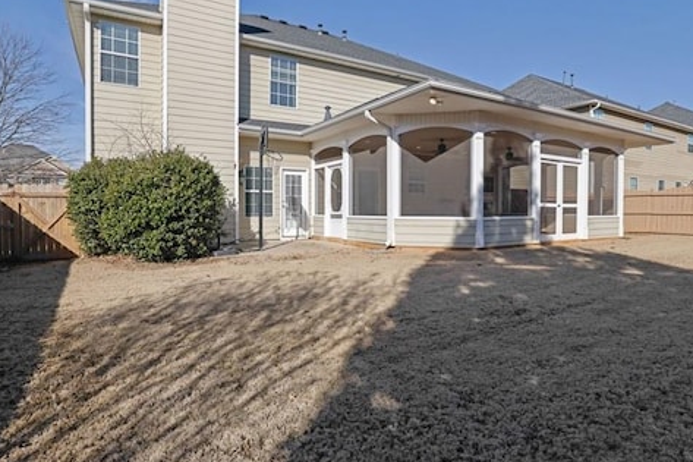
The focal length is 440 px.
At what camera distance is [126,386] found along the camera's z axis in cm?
285

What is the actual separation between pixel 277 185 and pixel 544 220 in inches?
283

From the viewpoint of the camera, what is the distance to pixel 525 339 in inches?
142

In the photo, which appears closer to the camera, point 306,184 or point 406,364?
point 406,364

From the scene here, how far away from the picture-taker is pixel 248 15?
52.5ft

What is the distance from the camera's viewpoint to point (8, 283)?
21.3 feet

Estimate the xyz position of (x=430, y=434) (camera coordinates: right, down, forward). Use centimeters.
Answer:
(41, 100, 218)

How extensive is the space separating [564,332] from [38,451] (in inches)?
146

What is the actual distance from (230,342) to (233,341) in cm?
4

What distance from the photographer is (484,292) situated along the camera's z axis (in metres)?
5.37

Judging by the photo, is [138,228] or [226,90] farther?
[226,90]

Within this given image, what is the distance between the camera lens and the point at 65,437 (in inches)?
89.2

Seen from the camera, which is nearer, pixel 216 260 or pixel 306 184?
pixel 216 260

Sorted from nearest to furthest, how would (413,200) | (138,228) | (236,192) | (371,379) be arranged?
1. (371,379)
2. (138,228)
3. (413,200)
4. (236,192)

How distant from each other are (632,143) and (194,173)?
1232 centimetres

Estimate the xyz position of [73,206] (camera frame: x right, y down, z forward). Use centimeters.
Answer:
(-554, -52, 922)

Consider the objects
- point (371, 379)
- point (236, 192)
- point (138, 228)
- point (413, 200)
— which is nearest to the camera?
point (371, 379)

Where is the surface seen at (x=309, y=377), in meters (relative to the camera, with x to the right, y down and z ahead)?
(-0.24, 0.96, 2.92)

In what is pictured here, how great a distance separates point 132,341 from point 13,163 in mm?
25461

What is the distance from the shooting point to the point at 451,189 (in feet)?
31.9

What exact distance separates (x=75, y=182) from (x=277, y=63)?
6.52m

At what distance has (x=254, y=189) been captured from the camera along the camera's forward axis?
40.2ft

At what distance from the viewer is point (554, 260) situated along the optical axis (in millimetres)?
8081
